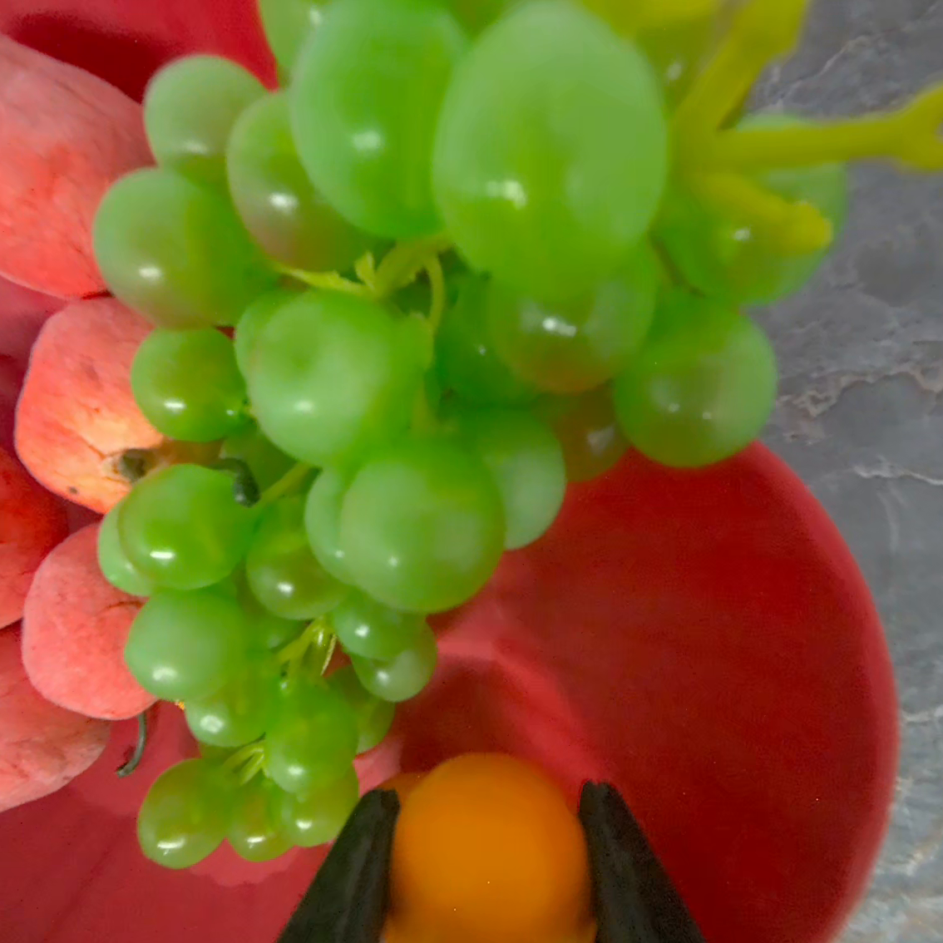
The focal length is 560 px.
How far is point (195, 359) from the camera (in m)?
0.091
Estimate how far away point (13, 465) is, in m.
0.121
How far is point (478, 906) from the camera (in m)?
0.072
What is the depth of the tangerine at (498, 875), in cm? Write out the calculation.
True size ≈ 2.8 cm
Endpoints: (391, 875), (590, 875)
Size in the image = 590 - 391 = 199 px
Distance = focal length * true size / size in the image = 560 * 2.8 / 199 = 7.9 cm
